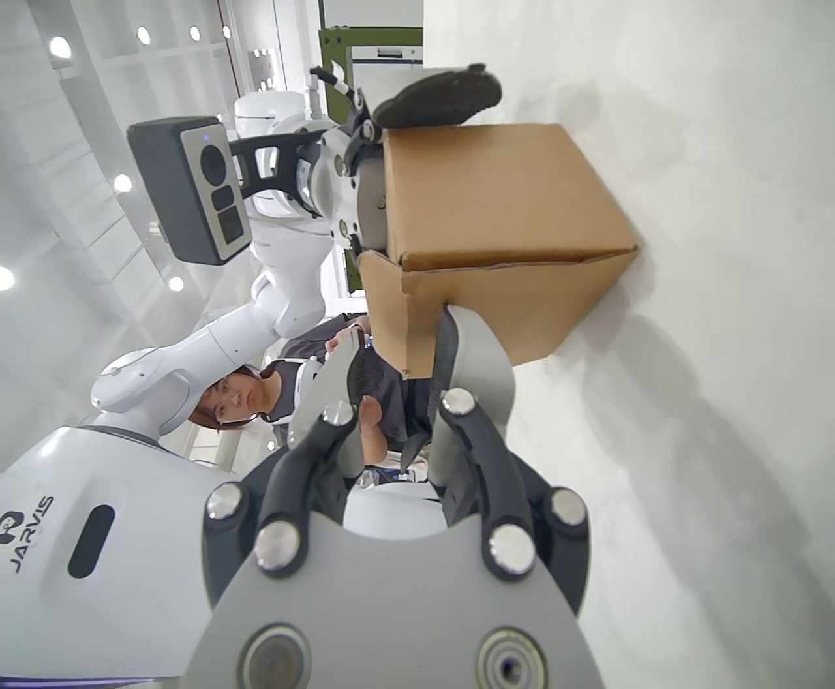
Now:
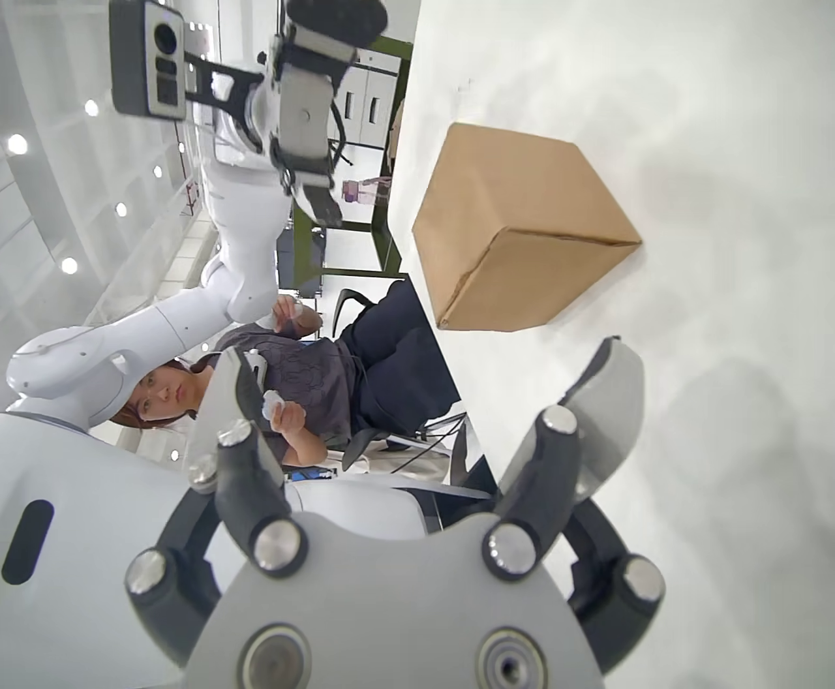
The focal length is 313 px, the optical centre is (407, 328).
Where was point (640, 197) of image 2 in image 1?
[639, 179]
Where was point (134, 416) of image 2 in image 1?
[212, 419]
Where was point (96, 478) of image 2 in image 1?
[155, 485]
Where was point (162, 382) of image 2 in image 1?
[235, 389]
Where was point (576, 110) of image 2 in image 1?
[560, 70]
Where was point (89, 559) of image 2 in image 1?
[143, 558]
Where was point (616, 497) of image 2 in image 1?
[624, 586]
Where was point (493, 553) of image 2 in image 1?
on the gripper
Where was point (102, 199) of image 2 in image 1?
hidden
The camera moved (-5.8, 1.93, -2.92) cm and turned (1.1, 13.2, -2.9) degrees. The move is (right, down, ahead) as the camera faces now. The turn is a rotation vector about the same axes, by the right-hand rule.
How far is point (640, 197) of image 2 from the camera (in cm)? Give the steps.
Match in image 1: (639, 179)
Lens distortion: too large to triangulate
Depth ≈ 14.2 cm
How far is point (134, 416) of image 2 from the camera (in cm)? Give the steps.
Match in image 1: (212, 419)
Lens distortion: too large to triangulate
Depth ≈ 71.1 cm
